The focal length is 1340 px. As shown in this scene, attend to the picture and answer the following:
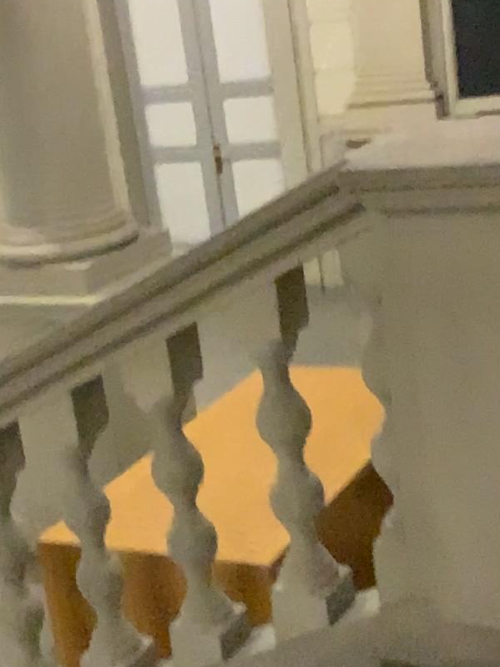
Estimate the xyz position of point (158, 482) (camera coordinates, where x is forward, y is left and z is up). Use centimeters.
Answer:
(286, 20, -32)

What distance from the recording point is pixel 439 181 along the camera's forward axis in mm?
2240

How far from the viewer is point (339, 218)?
2.41 m

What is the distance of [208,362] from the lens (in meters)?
2.70

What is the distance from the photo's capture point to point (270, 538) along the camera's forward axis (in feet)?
12.7

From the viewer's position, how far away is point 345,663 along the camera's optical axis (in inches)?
108

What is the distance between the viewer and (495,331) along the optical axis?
229cm

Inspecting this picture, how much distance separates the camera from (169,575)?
12.3ft

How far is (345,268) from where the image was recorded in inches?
95.8

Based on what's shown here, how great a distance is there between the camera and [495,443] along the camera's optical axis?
2.36 metres
